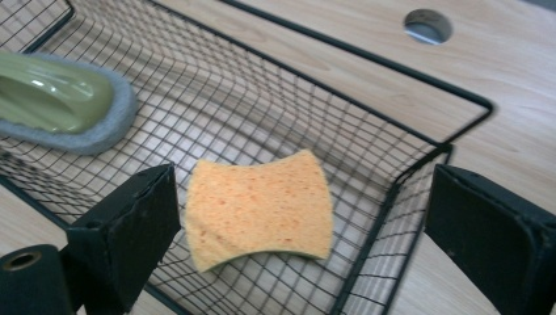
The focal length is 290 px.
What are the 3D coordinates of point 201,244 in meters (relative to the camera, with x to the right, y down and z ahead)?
(-0.050, 0.057, 0.185)

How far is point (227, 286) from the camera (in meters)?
0.202

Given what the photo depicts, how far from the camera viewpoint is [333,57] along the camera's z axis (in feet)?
0.909

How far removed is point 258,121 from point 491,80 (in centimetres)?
21.9

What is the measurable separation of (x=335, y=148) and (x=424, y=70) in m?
0.122

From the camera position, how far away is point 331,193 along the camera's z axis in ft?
0.739

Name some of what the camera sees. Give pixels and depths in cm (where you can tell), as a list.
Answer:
- sponge (258,209): 19.2 cm
- basket (418,141)

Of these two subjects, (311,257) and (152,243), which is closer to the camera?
(152,243)

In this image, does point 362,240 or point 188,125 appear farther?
point 188,125

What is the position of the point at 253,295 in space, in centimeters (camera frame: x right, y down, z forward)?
(-1.7, 9.7, 19.9)

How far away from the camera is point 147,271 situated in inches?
2.78

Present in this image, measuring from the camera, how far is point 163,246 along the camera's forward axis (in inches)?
3.11

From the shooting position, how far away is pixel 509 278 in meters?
0.061

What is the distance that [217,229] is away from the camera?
18.8cm

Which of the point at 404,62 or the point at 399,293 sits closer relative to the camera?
the point at 399,293

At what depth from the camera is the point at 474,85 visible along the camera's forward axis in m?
0.261

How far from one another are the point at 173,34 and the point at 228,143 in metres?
0.139

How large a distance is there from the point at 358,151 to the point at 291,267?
107 mm
